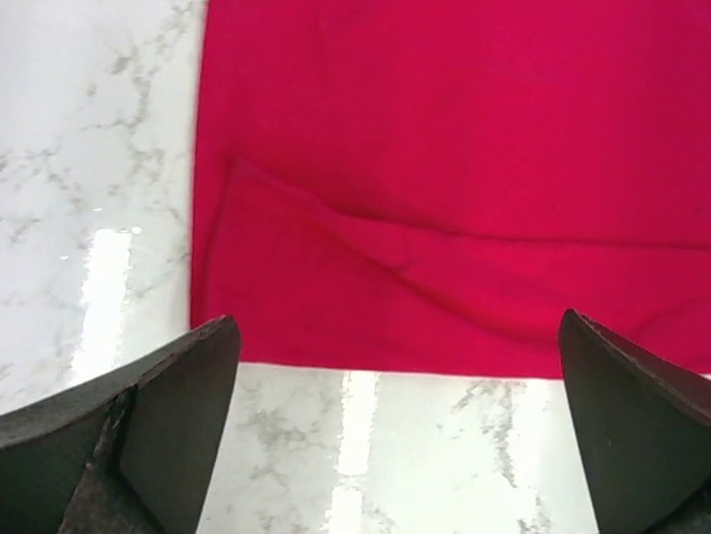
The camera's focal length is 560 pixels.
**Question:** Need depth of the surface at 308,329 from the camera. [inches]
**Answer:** 14 in.

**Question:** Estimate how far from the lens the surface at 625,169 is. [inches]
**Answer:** 16 in.

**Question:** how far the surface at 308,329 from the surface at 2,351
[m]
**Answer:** 0.16 m.

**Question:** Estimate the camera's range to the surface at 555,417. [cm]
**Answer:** 40 cm.

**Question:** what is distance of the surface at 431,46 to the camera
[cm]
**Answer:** 36 cm.

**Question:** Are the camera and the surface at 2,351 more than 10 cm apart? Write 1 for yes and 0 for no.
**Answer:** 1

